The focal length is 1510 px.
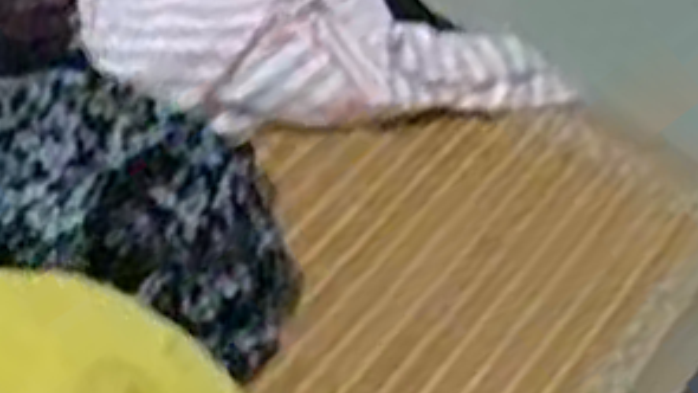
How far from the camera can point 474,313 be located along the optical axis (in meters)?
1.019

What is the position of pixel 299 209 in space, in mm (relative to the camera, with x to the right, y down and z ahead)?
(-34, 9, 1044)

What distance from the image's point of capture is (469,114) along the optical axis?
109.6 centimetres

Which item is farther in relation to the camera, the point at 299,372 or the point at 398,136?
the point at 398,136

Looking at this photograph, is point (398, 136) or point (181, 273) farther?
point (398, 136)

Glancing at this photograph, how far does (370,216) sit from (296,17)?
151 mm

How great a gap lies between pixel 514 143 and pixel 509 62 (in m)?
0.071

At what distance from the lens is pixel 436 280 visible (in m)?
1.030

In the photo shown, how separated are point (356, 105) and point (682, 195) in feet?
0.783

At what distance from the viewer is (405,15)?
1138 mm

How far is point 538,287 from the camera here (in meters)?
1.029

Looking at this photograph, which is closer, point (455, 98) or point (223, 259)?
point (223, 259)

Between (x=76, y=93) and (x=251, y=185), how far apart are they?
13.3cm

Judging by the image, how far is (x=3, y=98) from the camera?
3.273 feet

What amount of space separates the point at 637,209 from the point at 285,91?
0.259 m

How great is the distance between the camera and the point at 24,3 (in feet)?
3.523

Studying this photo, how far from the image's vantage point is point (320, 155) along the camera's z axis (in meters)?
1.060

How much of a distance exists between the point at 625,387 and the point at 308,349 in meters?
0.214

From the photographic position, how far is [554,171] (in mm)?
1079

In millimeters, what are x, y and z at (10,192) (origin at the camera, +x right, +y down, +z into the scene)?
(-209, -2, 918)

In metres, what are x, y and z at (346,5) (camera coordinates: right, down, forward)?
(-0.002, -0.137, 1.085)
